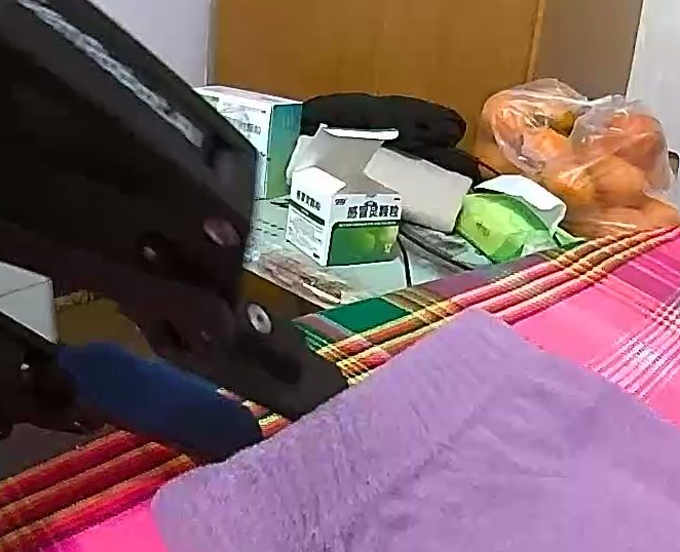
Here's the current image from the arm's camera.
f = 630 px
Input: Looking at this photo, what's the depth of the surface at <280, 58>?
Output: ~52.3in
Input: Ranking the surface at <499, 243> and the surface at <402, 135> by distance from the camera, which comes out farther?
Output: the surface at <402, 135>
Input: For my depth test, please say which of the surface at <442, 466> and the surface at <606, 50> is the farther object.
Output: the surface at <606, 50>
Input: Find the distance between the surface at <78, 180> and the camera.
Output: ~3.5in
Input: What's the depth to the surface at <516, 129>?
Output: ~32.3in
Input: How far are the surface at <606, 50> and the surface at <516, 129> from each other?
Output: ~23.1in
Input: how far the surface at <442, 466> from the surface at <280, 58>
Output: ~50.8in
